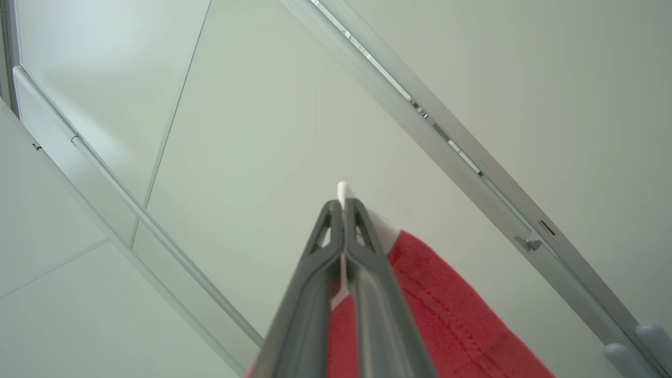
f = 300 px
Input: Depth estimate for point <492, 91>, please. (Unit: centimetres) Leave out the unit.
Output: 40.3
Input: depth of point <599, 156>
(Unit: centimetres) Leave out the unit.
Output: 38.2
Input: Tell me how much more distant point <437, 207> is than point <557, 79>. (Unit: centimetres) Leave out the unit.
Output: 13.0
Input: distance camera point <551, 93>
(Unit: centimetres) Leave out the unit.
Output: 37.5
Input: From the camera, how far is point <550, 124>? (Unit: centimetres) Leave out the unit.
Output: 38.8
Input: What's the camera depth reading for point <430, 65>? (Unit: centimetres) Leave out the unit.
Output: 42.2
